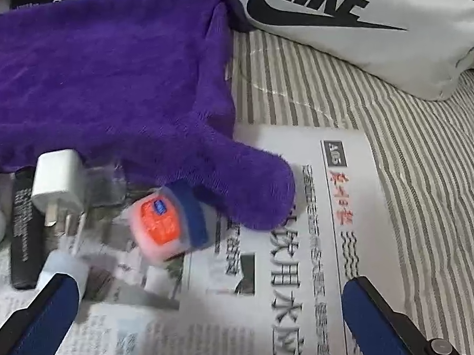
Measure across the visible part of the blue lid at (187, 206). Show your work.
Actual size ≈ 3.6 cm
Opposite edges: (176, 181), (204, 245)
Size in the image = sqrt((204 - 176)^2 + (245 - 181)^2) = 70 px
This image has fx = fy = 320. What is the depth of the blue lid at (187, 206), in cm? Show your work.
Depth = focal length * actual size / size in the image = 320 * 3.6 / 70 = 16.5 cm
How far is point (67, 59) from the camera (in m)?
0.26
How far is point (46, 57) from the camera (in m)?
0.27
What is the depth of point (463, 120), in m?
0.23
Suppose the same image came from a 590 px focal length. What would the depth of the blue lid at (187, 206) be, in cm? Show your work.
Depth = focal length * actual size / size in the image = 590 * 3.6 / 70 = 30.3 cm
